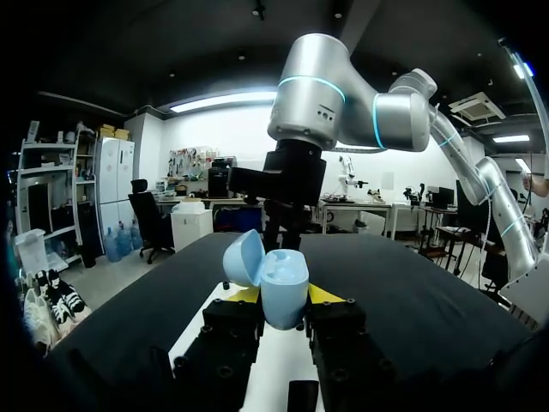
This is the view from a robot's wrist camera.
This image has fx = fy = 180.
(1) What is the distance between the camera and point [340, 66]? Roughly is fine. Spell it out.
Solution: Eighteen centimetres
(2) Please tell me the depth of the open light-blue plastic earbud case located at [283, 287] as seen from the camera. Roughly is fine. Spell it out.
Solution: Nine centimetres
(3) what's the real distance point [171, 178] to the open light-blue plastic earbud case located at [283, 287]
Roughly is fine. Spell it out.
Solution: Three hundred eighty-one centimetres
